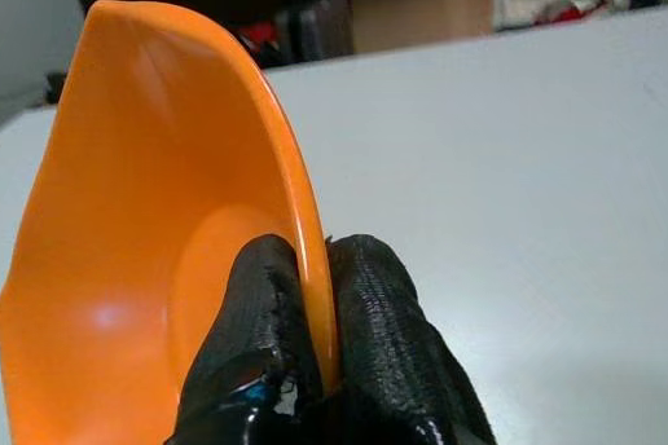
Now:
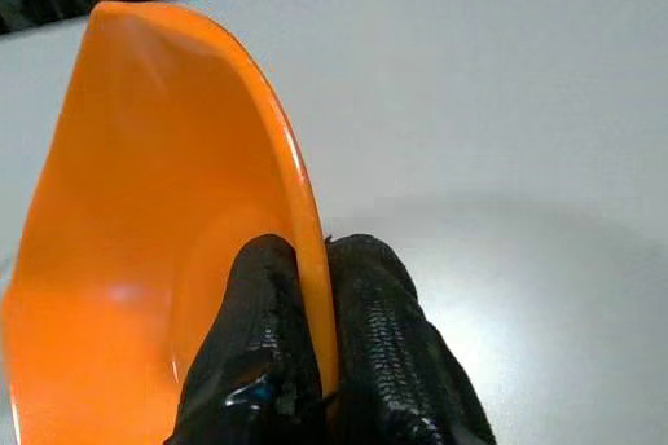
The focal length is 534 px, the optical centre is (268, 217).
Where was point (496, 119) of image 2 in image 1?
[453, 112]
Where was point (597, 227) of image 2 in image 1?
[498, 144]
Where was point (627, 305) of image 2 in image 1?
[506, 167]
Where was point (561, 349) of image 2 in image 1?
[474, 182]
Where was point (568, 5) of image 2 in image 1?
[501, 67]
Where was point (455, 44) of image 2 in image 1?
[434, 84]
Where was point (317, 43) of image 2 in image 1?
[350, 87]
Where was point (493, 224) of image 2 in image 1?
[447, 147]
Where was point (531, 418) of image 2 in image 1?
[457, 202]
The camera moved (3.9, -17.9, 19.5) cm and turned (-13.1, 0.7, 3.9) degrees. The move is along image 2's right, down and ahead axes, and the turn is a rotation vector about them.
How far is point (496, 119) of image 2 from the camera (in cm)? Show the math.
Match in image 1: (453, 112)
Lens distortion: small
Without the rotation = (453, 112) rotated by (13.1, -0.7, -3.9) degrees = (447, -36)
Shift in y = -36 - 119 = -155 px
Pixels from centre = -36 - 217 = -253 px
Depth = (focal length * move down - pixels from centre * move ahead) / shift = (534 * (-17.9) - (-253) * 19.5) / (-155) = (-9558.6 - (-4933.5)) / (-155) = -4625.1 / (-155) = 29.8 cm
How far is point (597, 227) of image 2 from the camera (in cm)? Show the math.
Match in image 1: (498, 144)
Lens distortion: small
Without the rotation = (498, 144) rotated by (13.1, -0.7, -3.9) degrees = (495, -3)
Shift in y = -3 - 227 = -230 px
Pixels from centre = -3 - 217 = -220 px
Depth = (focal length * move down - pixels from centre * move ahead) / shift = (534 * (-17.9) - (-220) * 19.5) / (-230) = (-9558.6 - (-4290)) / (-230) = -5268.6 / (-230) = 22.9 cm
